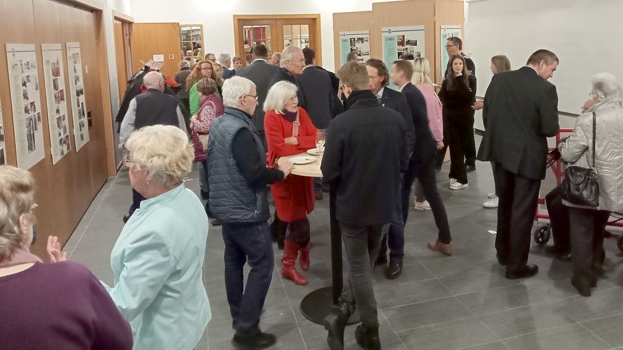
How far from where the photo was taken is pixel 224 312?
3643 mm

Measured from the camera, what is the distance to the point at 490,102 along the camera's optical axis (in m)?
3.94

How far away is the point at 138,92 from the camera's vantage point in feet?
23.1

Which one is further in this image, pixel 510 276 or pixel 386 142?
pixel 510 276

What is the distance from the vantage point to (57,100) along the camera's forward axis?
205 inches

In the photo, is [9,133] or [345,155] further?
[9,133]

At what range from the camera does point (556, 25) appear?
731 centimetres

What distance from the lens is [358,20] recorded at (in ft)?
28.7

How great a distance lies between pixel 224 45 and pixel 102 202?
636cm

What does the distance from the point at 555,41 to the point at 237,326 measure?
606 centimetres

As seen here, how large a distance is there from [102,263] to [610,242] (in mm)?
4108

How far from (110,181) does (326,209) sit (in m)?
3.28

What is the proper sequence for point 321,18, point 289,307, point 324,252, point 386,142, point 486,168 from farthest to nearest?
point 321,18 > point 486,168 > point 324,252 > point 289,307 > point 386,142

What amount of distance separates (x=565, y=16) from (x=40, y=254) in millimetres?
6469

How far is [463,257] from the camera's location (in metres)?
4.43

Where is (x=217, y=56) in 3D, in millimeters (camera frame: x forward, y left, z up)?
(12148, 2007, 2550)

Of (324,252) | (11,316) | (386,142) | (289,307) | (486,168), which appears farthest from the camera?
(486,168)

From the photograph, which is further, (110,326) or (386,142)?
(386,142)

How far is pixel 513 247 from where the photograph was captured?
3.96 meters

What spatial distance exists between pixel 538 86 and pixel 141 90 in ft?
16.2

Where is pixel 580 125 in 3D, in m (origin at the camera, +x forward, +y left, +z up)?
(3.57, -1.69, 0.31)

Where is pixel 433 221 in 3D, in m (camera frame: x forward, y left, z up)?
(5.34, -1.15, -0.44)

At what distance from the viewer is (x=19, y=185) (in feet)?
4.30
